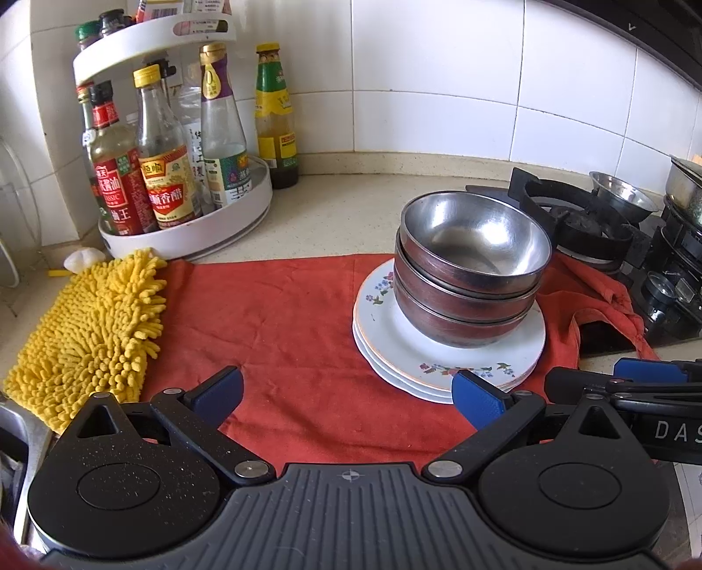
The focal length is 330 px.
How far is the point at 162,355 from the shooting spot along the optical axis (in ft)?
0.930

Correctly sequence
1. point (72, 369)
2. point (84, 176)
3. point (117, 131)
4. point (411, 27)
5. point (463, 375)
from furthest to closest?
point (411, 27) → point (84, 176) → point (117, 131) → point (72, 369) → point (463, 375)

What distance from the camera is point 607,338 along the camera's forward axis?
0.889ft

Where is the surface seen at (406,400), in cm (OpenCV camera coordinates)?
(4.6, 8.2, 24.7)

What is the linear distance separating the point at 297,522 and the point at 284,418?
8.08 inches

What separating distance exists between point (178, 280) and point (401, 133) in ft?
1.554

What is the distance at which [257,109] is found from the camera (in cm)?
47.1

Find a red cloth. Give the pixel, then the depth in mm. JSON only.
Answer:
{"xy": [281, 315], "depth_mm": 325}

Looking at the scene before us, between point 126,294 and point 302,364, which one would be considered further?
point 126,294

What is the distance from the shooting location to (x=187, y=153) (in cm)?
33.8

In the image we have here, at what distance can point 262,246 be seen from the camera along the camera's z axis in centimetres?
42.5

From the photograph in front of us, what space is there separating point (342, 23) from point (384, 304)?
503 millimetres

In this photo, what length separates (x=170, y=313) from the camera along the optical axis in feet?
1.066

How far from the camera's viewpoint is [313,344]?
297 mm

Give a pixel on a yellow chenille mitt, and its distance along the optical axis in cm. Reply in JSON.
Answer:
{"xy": [88, 328], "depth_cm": 29.2}

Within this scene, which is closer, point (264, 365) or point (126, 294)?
point (264, 365)

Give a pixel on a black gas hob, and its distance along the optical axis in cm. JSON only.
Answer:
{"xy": [584, 219], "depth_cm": 42.3}

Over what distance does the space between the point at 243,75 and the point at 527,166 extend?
59.9cm

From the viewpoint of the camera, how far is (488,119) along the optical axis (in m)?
0.536

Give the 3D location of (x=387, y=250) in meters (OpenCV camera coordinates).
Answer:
(0.049, -0.057, 0.410)
